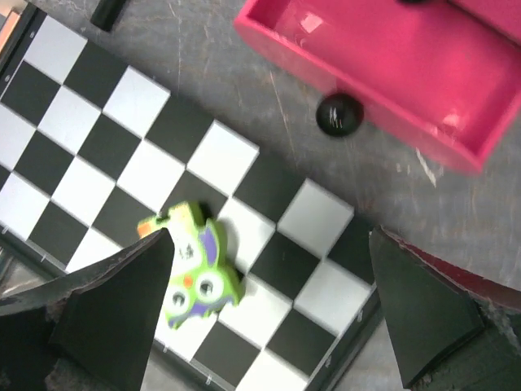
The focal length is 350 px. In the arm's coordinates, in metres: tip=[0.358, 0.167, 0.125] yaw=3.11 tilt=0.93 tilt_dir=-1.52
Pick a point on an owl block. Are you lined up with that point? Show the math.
Owl block: at (205, 288)
Where the gripper would land if it went straight down: (284, 227)
Offset right in the picture ~ -0.046 m
Offset up in the picture ~ -0.036 m
Picture right, in the arm's axes = (cos(yaw), sin(yaw)) = (cos(3.11), sin(3.11)) = (-1.000, 0.032)
Picture up, in the arm's axes = (-sin(yaw), cos(yaw)) = (-0.032, -1.000)
Move = offset right * picture right + offset up * picture up = -0.046 * (-1.000, 0.032) + (-0.036) * (-0.032, -1.000) = (0.047, 0.035) m
Target = tip + move = (0.358, 0.167) + (0.047, 0.035) = (0.405, 0.202) m
Length of the move = sqrt(0.047**2 + 0.035**2) = 0.059 m
Lined up (within 0.02 m)? 0.059 >= 0.02, so no
